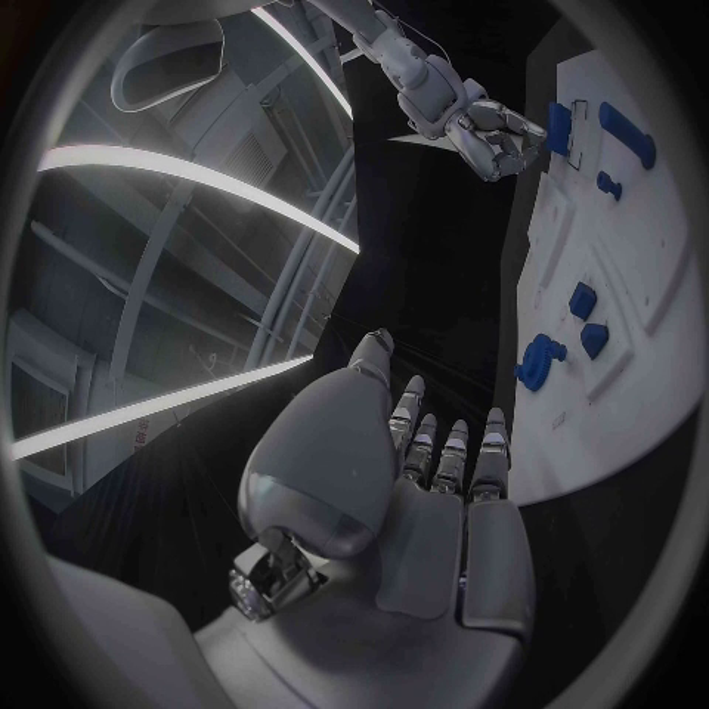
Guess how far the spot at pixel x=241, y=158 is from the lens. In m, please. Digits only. 1.776
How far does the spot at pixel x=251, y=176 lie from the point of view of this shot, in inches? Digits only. 78.9
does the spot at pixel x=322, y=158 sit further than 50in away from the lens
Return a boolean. true
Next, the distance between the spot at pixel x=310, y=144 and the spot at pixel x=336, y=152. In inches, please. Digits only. 17.7
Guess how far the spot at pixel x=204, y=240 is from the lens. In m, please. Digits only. 1.734
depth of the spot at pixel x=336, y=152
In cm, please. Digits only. 251.1
